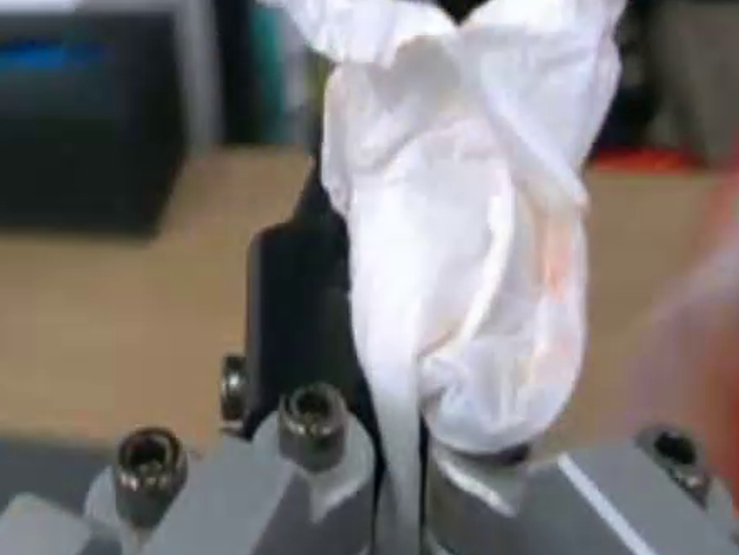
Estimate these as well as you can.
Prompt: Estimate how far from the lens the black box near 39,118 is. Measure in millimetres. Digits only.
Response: 559

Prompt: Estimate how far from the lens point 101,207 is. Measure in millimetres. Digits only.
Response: 592

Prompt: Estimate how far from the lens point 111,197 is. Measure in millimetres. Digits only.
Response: 585

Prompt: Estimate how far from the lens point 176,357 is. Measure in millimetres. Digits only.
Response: 529

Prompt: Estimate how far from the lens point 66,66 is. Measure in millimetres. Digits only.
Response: 583

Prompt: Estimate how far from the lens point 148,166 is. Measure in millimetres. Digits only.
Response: 577

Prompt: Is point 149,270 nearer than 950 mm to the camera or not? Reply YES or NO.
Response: YES.

